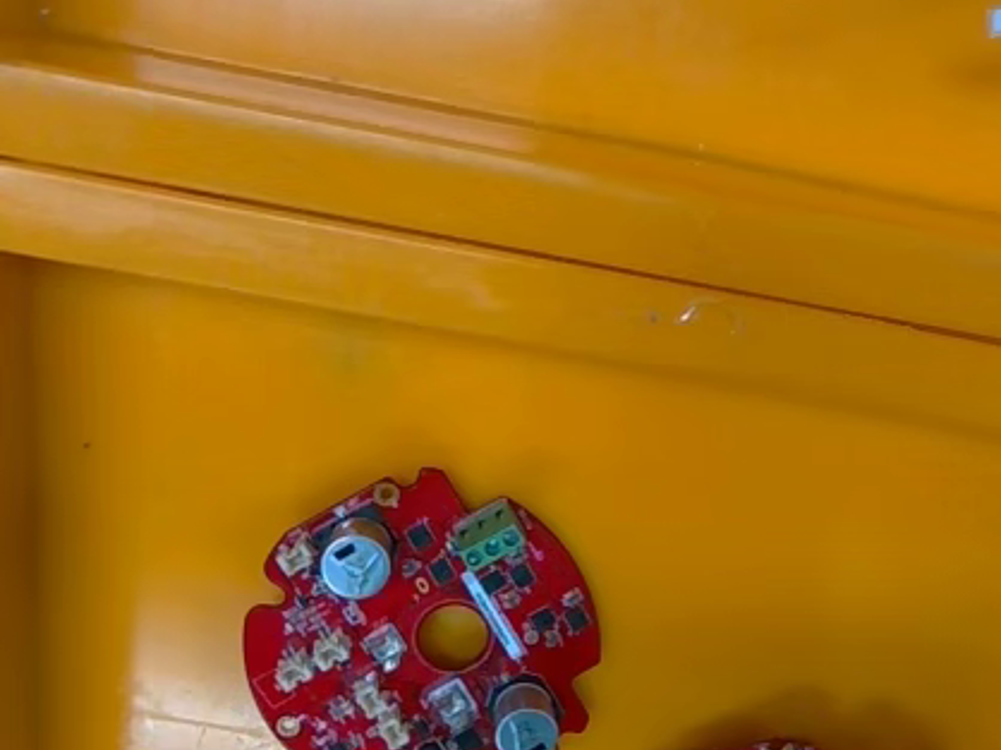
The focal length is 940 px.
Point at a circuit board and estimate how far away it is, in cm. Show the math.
Position in the image: (346, 669)
Edges: (273, 734), (566, 551)
Size in the image = √((566 − 273)² + (734 − 551)²) = 345 px
Physical size ≈ 9.2 cm
Distance = focal length × physical size / size in the image = 940 × 9.2 / 345 = 25.1 cm
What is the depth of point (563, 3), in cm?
20.2
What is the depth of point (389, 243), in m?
0.157
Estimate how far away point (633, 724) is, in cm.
26.5
